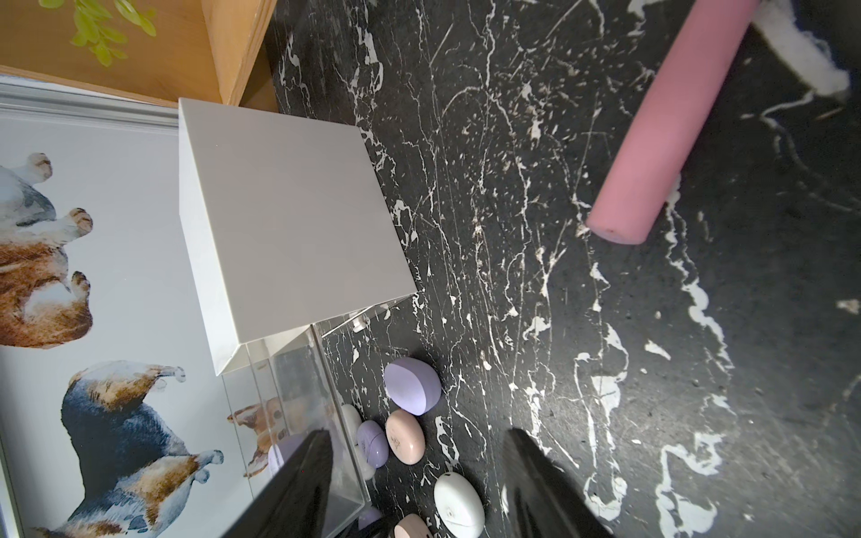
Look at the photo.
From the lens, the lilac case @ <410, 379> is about 27 cm away.
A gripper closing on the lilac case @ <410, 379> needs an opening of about 5 cm.
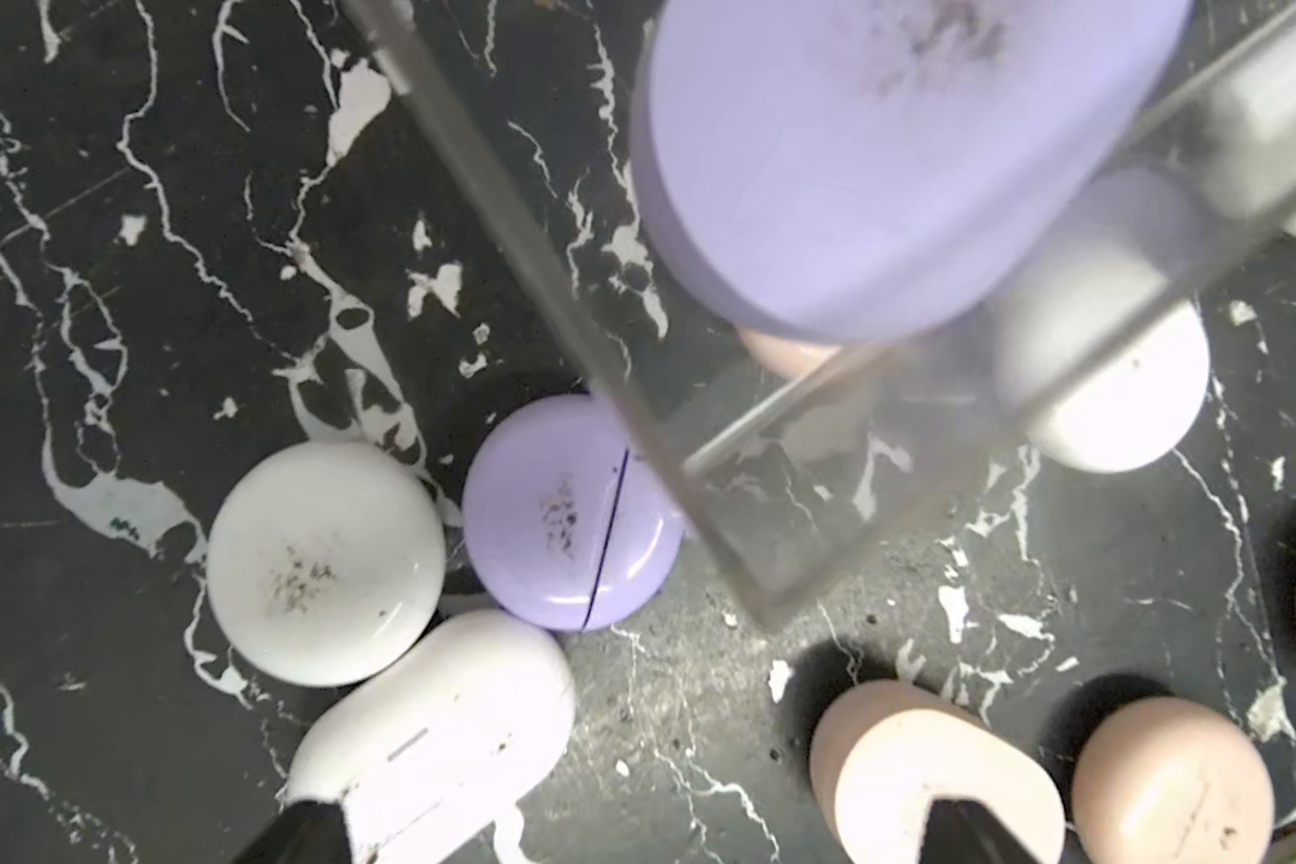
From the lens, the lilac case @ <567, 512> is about 18 cm away.
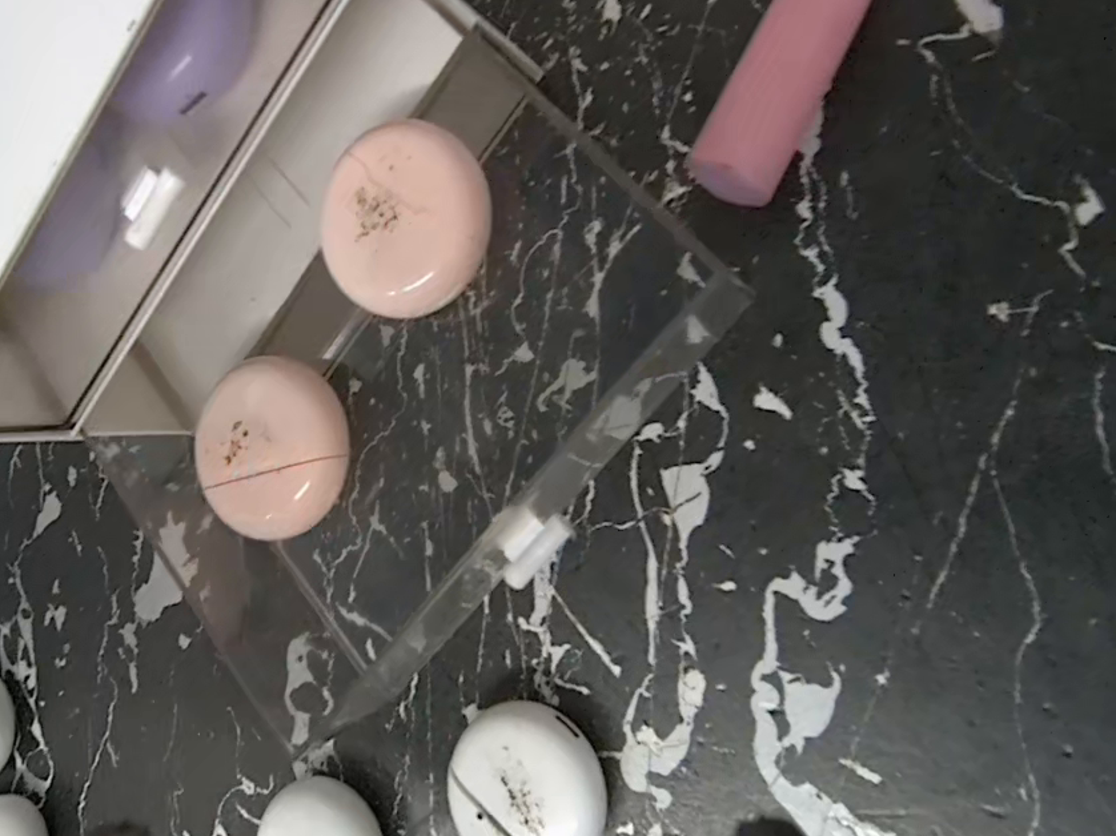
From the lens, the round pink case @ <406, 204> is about 23 cm away.
